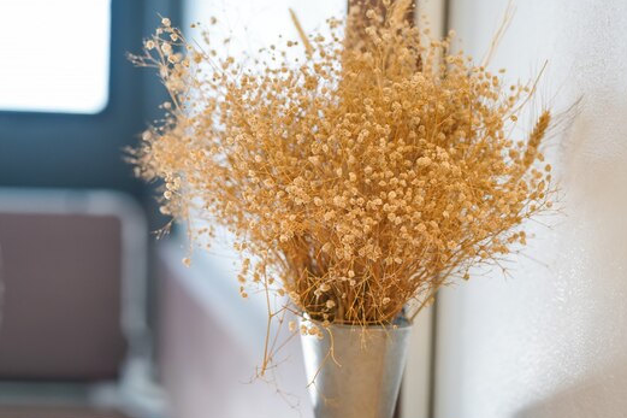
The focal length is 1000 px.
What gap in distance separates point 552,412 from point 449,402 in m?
0.34

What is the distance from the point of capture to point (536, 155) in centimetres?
109

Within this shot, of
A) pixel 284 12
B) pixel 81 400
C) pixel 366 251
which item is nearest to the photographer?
pixel 366 251

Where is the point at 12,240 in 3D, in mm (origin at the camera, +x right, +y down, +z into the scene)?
(-1079, 112, 3560)

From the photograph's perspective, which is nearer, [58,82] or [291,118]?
[291,118]

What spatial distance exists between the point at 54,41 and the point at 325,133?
303 cm

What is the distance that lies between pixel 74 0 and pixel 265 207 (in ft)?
10.0

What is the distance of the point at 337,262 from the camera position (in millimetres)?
1054

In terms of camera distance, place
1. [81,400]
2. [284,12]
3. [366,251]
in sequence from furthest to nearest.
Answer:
1. [81,400]
2. [284,12]
3. [366,251]

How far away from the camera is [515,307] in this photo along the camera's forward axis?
1.26 meters

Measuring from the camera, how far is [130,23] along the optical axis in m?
4.02

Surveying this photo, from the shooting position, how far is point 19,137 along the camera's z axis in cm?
394

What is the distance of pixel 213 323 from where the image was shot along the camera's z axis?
2.69 metres

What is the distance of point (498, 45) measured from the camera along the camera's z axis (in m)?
1.33

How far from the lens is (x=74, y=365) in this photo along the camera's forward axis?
3657 millimetres

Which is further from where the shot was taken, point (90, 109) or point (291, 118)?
point (90, 109)

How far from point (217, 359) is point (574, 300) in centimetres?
171

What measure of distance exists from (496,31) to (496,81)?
0.30m

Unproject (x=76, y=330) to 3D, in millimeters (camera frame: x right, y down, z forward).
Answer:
(-875, 449, 3665)

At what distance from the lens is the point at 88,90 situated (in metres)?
4.02

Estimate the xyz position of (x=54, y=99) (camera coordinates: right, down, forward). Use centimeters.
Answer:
(-102, -43, 393)

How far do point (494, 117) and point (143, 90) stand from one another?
3.15 meters

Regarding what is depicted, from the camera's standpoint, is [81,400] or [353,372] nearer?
[353,372]
